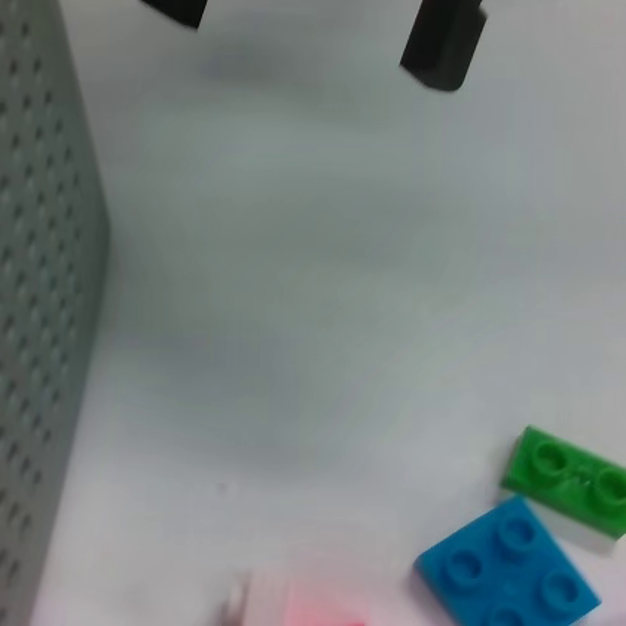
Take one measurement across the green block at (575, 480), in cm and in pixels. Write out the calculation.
Physical size ≈ 1.7 cm
Edges: (562, 512), (588, 452)
Apparent size = √((588 - 562)² + (512 - 452)²) = 65 px
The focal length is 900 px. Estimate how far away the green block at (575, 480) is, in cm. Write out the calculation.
Distance from the camera = focal length · physical size / apparent size = 900 · 1.7 / 65 = 23.5 cm
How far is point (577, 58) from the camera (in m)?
0.308
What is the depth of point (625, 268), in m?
0.268
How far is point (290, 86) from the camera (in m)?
0.309
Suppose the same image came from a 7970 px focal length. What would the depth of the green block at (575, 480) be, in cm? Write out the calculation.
Distance from the camera = focal length · physical size / apparent size = 7970 · 1.7 / 65 = 208.4 cm
